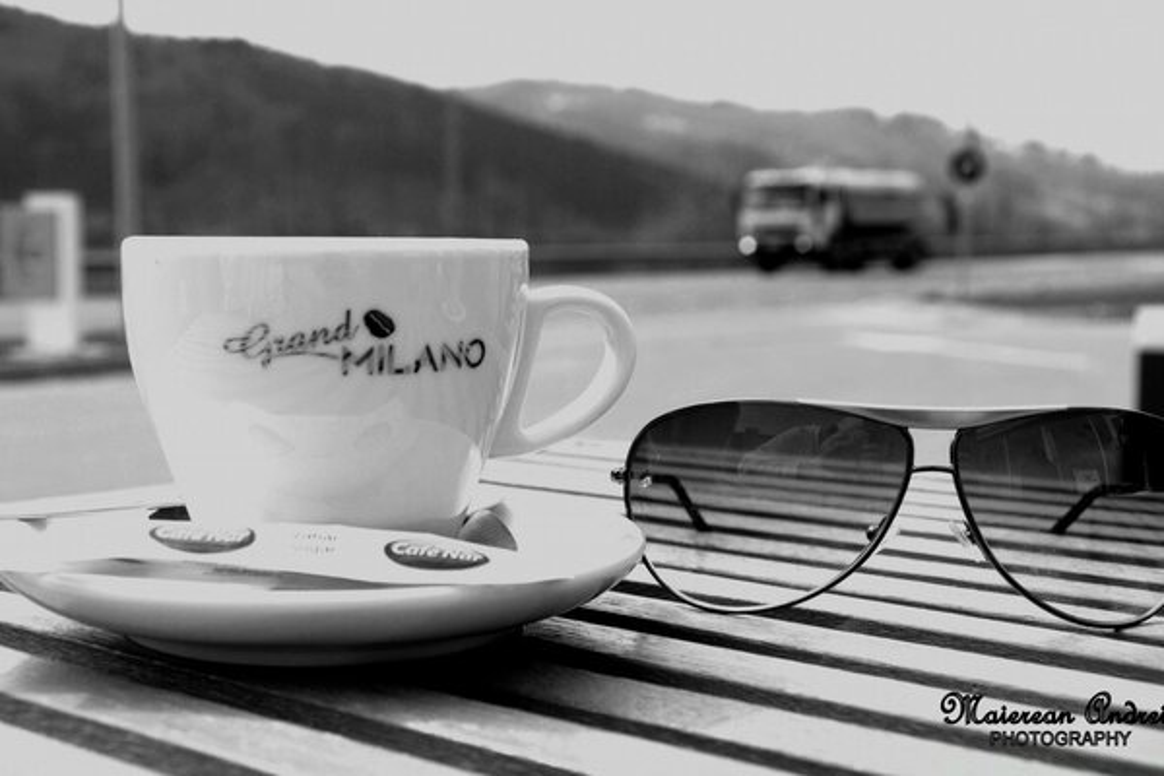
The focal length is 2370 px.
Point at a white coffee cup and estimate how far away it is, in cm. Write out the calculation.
Pixel: (348, 373)
Edges: (134, 369), (627, 377)
Size in pixels = √((627 - 134)² + (377 - 369)²) = 493 px
Real size ≈ 10.5 cm
Depth = focal length · real size / size in pixels = 2370 · 10.5 / 493 = 50.5 cm
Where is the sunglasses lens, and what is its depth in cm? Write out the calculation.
Pixel: (761, 497)
Edges: (633, 517), (906, 476)
Size in pixels = √((906 - 633)² + (517 - 476)²) = 276 px
Real size ≈ 6.7 cm
Depth = focal length · real size / size in pixels = 2370 · 6.7 / 276 = 57.5 cm
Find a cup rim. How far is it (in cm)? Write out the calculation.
Pixel: (315, 247)
Edges: (121, 247), (528, 247)
Size in pixels = 528 - 121 = 407 px
Real size ≈ 8.5 cm
Depth = focal length · real size / size in pixels = 2370 · 8.5 / 407 = 49.5 cm
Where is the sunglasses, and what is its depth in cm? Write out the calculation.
Pixel: (852, 491)
Edges: (623, 491), (1163, 511)
Size in pixels = √((1163 - 623)² + (511 - 491)²) = 540 px
Real size ≈ 12.7 cm
Depth = focal length · real size / size in pixels = 2370 · 12.7 / 540 = 55.7 cm
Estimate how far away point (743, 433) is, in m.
0.574
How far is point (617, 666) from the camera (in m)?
0.474
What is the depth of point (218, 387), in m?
0.498
